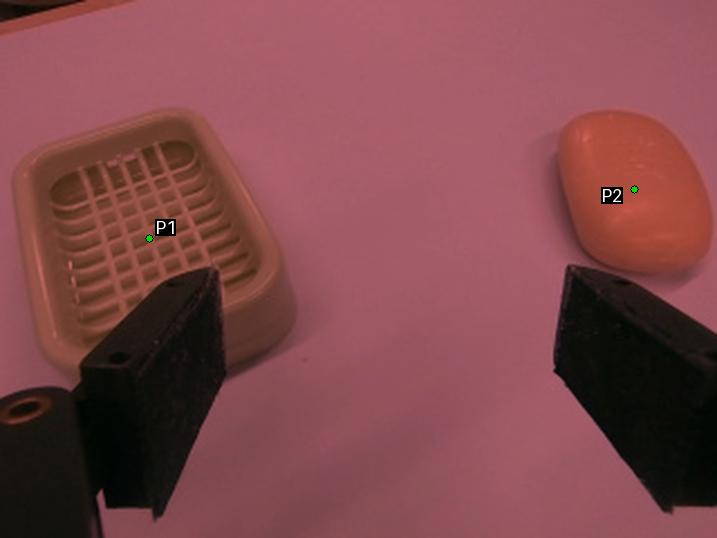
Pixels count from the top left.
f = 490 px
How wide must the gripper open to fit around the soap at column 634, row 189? The true width of the soap at column 634, row 189 is 5.8cm.
